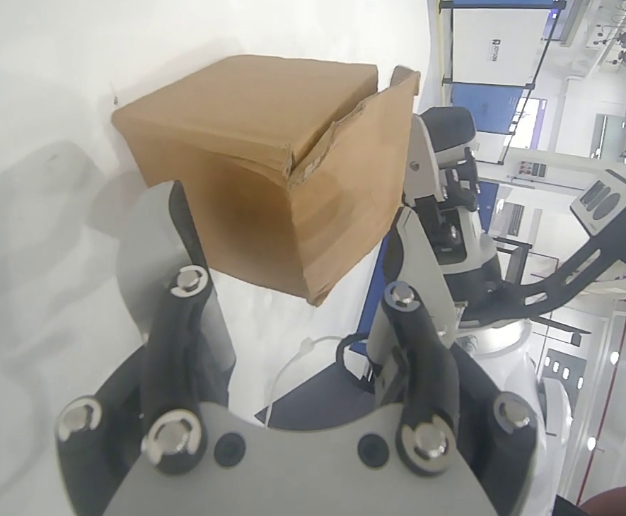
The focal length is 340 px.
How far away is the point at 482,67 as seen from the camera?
4.146 meters

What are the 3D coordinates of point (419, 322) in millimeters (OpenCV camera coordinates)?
(27, 16, 88)

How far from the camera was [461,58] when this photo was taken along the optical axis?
4.118 m

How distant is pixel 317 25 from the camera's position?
0.235 m

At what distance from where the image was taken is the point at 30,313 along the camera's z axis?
0.392ft

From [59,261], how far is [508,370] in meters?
0.279

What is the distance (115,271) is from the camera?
14.7cm

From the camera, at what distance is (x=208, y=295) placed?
9.2 cm

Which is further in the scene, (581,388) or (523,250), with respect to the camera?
(581,388)

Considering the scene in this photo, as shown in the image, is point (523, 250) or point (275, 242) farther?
point (523, 250)

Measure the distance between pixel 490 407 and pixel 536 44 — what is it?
494.6cm

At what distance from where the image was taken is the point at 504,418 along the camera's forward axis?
0.248 feet

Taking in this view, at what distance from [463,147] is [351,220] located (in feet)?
0.568

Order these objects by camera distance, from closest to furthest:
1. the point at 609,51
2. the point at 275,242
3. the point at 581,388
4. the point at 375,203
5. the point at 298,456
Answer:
the point at 298,456 → the point at 275,242 → the point at 375,203 → the point at 609,51 → the point at 581,388

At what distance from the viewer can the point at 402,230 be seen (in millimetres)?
120

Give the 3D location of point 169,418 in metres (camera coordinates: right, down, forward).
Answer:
(-0.026, 0.029, 0.064)

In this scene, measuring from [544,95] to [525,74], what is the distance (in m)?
2.146

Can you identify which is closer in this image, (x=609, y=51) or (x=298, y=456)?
(x=298, y=456)

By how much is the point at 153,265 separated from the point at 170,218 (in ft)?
0.049

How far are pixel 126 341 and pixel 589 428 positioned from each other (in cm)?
781.9

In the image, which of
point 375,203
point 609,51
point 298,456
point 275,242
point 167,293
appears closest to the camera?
point 298,456

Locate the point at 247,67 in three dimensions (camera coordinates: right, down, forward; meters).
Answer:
(-0.031, -0.089, 0.148)

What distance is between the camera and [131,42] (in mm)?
120
